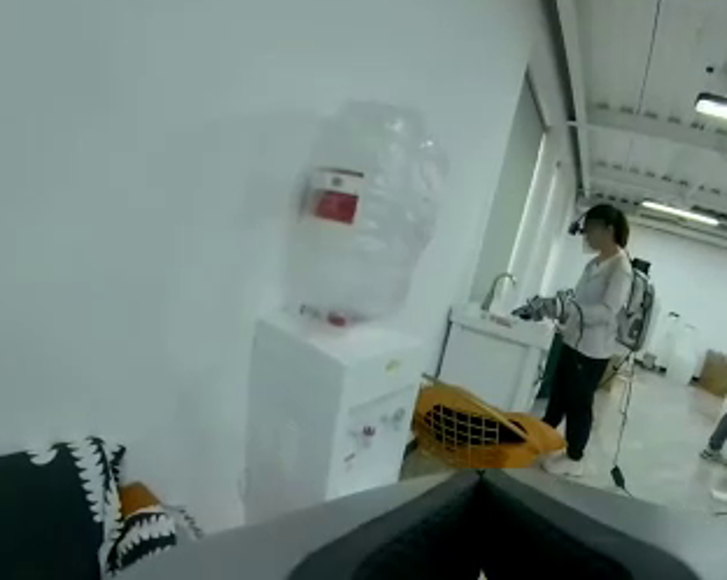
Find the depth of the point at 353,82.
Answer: approx. 822mm
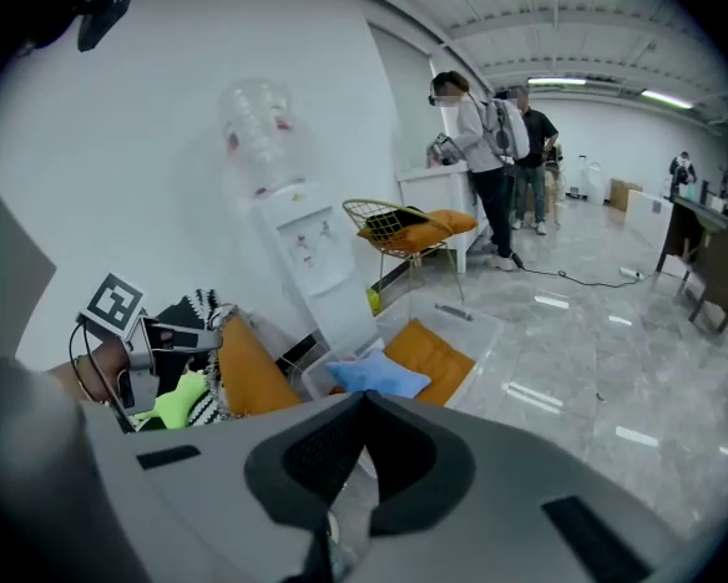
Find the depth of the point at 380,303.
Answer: approx. 1366mm
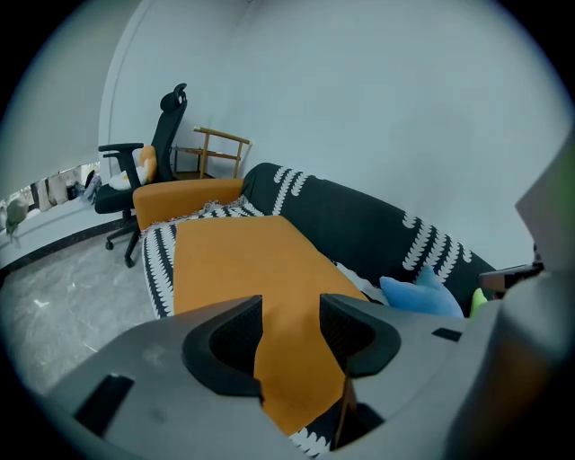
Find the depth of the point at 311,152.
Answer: approx. 570mm
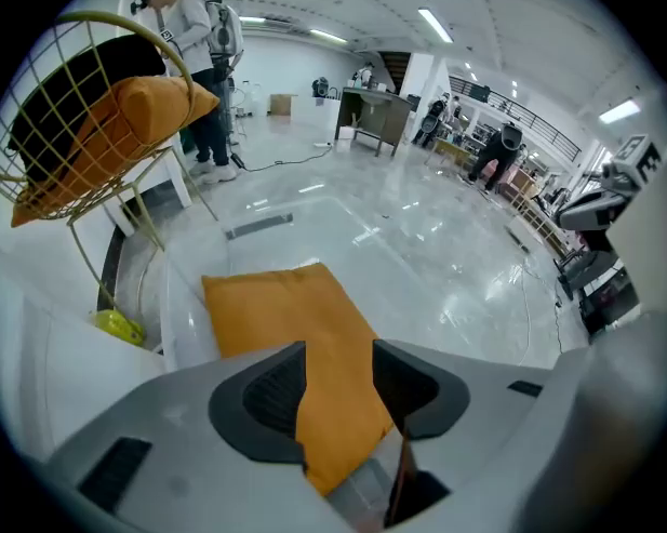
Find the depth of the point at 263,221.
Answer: approx. 388mm
